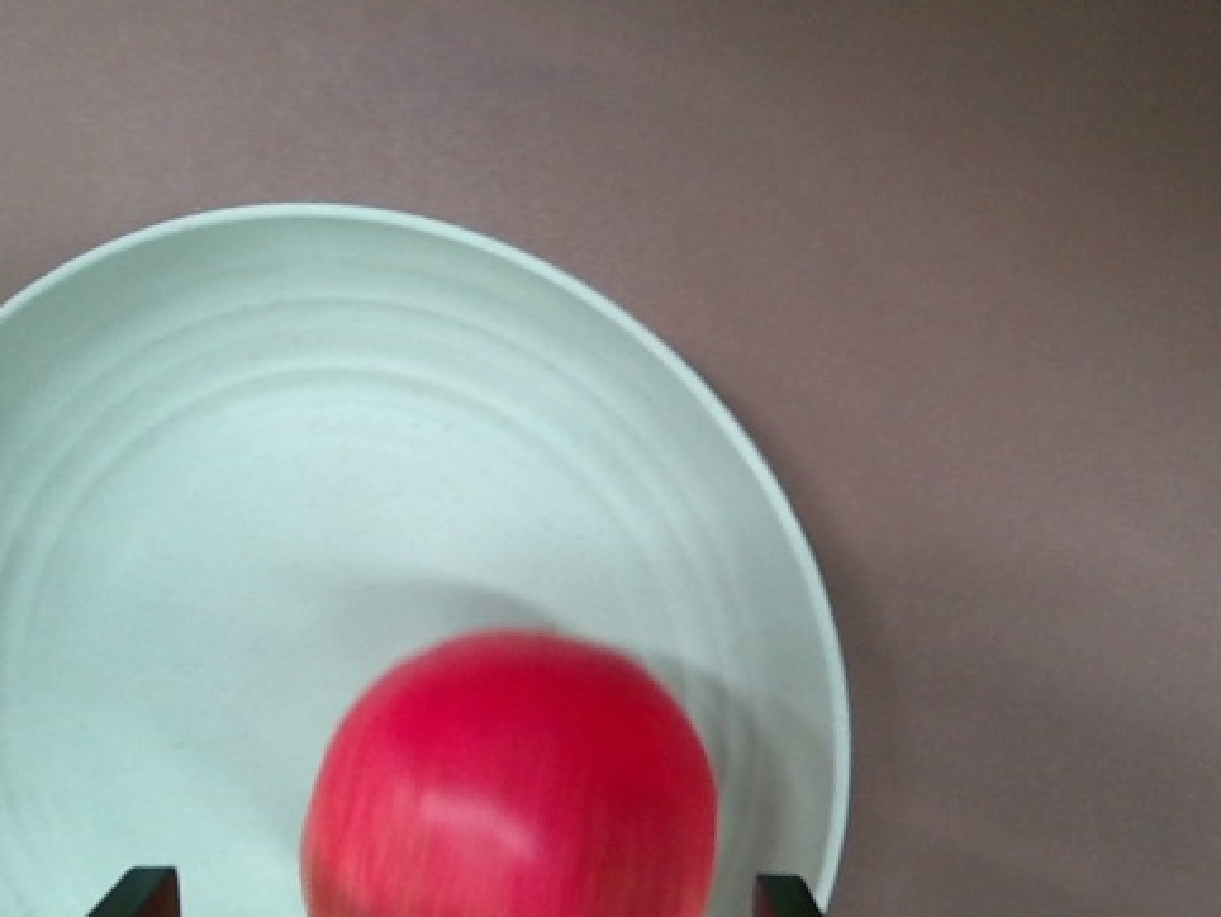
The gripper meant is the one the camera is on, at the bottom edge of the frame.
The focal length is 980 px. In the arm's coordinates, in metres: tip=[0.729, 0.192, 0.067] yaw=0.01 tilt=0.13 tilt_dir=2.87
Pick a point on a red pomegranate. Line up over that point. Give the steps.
Red pomegranate: at (512, 844)
Where the gripper would land: (476, 895)
Error right in the image: about 0.007 m
Error up in the image: about 0.011 m
Image right, in the arm's axes = (cos(yaw), sin(yaw)) = (cos(0.01), sin(0.01)) = (1.000, 0.010)
Image up, in the arm's axes = (-sin(yaw), cos(yaw)) = (-0.010, 1.000)
Move = error right * image right + error up * image up = 0.007 * (1.000, 0.010) + 0.011 * (-0.010, 1.000) = (0.007, 0.011) m
New position = tip + move = (0.729, 0.192) + (0.007, 0.011) = (0.736, 0.203) m
Length of the move = sqrt(0.007^2 + 0.011^2) = 0.013 m
Lined up before the move (within 0.02 m)? 0.013 < 0.02, so yes
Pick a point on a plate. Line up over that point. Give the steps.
Plate: at (231, 535)
Where the gripper would land: (476, 895)
Error right in the image: about -0.069 m
Error up in the image: about 0.056 m
Image right, in the arm's axes = (cos(yaw), sin(yaw)) = (cos(0.01), sin(0.01)) = (1.000, 0.010)
Image up, in the arm's axes = (-sin(yaw), cos(yaw)) = (-0.010, 1.000)
Move = error right * image right + error up * image up = -0.069 * (1.000, 0.010) + 0.056 * (-0.010, 1.000) = (-0.070, 0.055) m
New position = tip + move = (0.729, 0.192) + (-0.070, 0.055) = (0.659, 0.247) m
Length of the move = sqrt((-0.070)^2 + 0.055^2) = 0.089 m
Lined up before the move (within 0.02 m)? 0.089 >= 0.02, so no
